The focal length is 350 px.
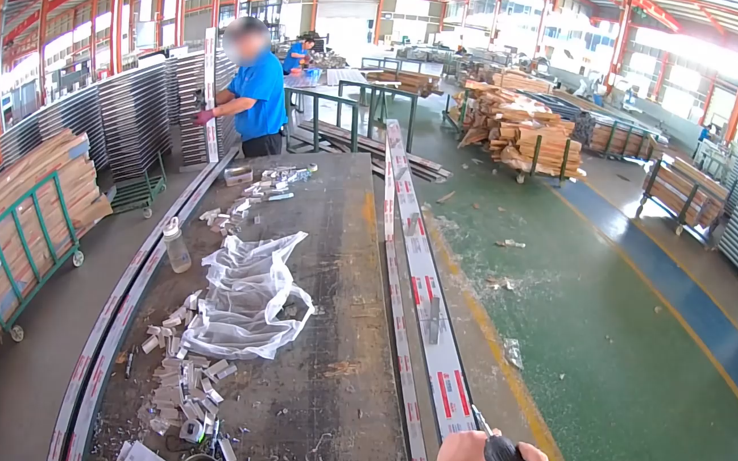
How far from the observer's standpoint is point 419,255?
3.394 ft

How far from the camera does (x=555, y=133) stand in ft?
15.146

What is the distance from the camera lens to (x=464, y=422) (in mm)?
558

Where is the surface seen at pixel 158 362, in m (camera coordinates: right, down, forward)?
(-0.763, 0.410, 0.998)

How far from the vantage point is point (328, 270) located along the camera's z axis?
1417 mm

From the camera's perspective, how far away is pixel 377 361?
1019 millimetres

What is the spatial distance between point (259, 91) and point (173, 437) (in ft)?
7.758

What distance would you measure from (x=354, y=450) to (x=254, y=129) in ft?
7.942

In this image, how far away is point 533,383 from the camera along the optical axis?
182.7cm

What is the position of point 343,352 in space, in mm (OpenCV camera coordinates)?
(-88, 382, 1058)

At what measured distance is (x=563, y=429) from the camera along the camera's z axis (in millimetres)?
1517

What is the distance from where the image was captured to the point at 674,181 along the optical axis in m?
4.606

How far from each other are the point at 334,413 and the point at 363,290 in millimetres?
520

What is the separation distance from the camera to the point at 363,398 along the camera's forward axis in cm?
90.5

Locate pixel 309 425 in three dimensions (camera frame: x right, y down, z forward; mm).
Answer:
(-184, 516, 837)
